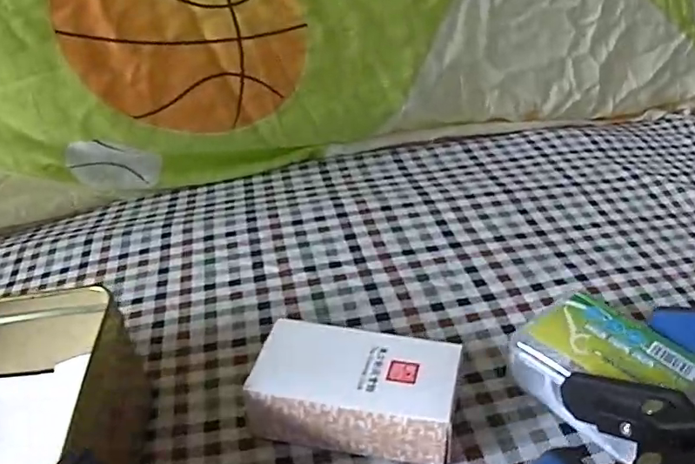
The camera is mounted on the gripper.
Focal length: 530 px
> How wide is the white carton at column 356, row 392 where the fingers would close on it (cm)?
around 4.7 centimeters
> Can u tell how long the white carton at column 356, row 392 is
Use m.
around 0.074 meters
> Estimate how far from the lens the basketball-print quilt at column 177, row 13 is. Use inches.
around 10.8 inches
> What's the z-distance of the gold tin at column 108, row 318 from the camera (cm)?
around 18.7 centimeters
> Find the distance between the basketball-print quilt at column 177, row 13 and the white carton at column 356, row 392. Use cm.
around 24.3 centimeters
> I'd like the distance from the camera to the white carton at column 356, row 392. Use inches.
around 7.2 inches
